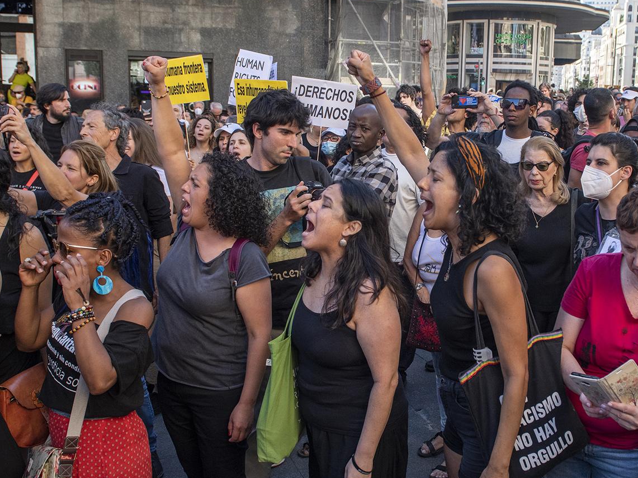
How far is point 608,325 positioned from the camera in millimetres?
2866

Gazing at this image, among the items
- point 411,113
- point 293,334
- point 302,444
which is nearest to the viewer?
point 293,334

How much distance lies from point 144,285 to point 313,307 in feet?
7.34

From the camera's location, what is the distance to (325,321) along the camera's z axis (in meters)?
3.01

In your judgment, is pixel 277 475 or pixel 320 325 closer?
pixel 320 325

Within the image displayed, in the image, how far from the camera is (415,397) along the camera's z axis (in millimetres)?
5651

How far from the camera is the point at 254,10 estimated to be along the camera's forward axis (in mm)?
17881

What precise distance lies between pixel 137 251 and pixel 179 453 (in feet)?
5.30

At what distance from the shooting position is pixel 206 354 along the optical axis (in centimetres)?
341

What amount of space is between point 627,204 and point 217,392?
2.01 meters

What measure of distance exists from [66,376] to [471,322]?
1.70 m

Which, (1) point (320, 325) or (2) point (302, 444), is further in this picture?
(2) point (302, 444)

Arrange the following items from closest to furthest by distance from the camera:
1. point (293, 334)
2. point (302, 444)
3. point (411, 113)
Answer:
point (293, 334), point (302, 444), point (411, 113)

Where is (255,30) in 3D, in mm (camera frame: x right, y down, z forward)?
(-1523, -5123, 17952)

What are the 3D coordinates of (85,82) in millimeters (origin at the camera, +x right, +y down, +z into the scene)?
(-5147, -3495, 16720)

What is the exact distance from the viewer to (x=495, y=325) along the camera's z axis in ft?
8.99

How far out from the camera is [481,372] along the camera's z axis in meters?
2.78

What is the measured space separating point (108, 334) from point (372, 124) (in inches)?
106

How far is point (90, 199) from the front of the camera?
339 centimetres

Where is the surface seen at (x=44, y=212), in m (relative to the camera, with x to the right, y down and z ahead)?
(-1.35, -0.13, 3.78)

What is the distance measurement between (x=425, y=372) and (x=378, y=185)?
213 cm

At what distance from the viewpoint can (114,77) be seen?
1702 centimetres

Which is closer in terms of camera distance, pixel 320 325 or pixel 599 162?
pixel 320 325
